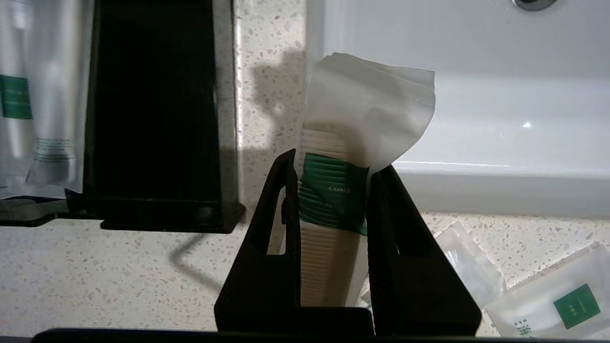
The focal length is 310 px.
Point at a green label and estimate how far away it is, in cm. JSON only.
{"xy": [577, 306], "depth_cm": 23.6}
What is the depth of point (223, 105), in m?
0.22
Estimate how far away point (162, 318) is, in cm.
25.9
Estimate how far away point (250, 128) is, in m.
0.23
